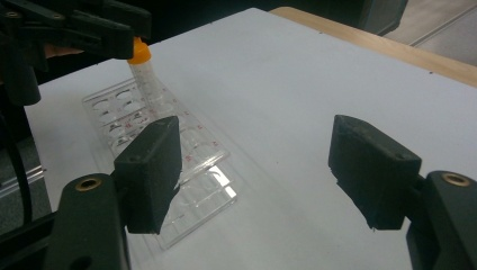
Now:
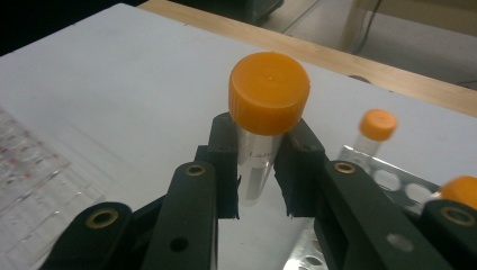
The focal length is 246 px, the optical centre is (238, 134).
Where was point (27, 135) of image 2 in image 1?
[186, 117]
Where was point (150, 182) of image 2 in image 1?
[287, 196]
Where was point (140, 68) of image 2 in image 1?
[273, 70]
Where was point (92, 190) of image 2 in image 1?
[224, 189]
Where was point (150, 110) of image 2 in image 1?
[285, 115]
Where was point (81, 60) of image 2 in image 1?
[216, 55]
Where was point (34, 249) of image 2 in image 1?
[166, 236]
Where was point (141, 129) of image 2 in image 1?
[275, 134]
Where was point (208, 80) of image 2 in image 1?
[351, 93]
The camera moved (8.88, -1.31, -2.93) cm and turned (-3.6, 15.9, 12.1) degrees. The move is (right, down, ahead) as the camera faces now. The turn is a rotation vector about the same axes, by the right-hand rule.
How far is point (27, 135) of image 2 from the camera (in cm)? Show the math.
Match in image 1: (186, 117)
Lens distortion: small
Without the rotation = (186, 117) rotated by (3.6, -15.9, -12.1) degrees = (104, 119)
Disparity in x = 104 - 27 = 77 px
Pixels from centre = 104 - 238 = -134 px
Depth = (focal length · move right - pixels from centre · move ahead) / disparity = (246 · 8.88 - (-134) · (-2.93)) / 77 = (2184.48 - 392.62) / 77 = 1791.86 / 77 = 23.3 cm
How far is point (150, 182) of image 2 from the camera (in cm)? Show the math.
Match in image 1: (287, 196)
Lens distortion: small
Without the rotation = (287, 196) rotated by (3.6, -15.9, -12.1) degrees = (228, 175)
Disparity in x = 228 - 150 = 78 px
Pixels from centre = 228 - 238 = -10 px
Depth = (focal length · move right - pixels from centre · move ahead) / disparity = (246 · 8.88 - (-10) · (-2.93)) / 78 = (2184.48 - 29.3) / 78 = 2155.18 / 78 = 27.6 cm
